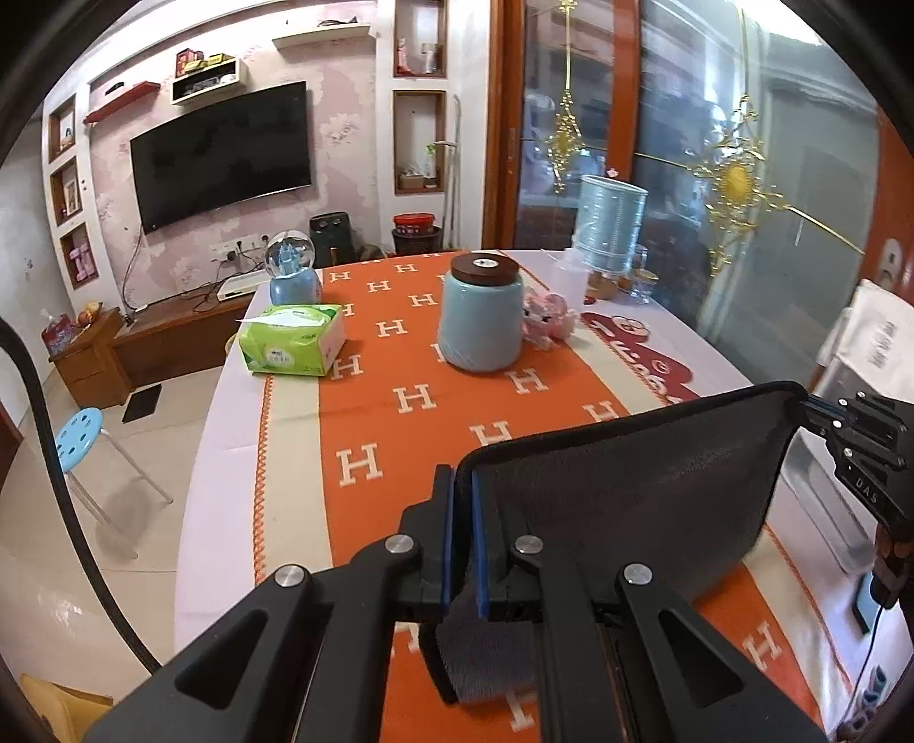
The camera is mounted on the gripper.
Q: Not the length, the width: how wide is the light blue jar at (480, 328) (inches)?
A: Approx. 4.1in.
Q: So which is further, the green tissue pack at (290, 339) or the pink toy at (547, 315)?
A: The pink toy.
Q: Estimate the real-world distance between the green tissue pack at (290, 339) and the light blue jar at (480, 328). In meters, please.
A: Approx. 0.252m.
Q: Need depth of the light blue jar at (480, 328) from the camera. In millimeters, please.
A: Approx. 432mm.
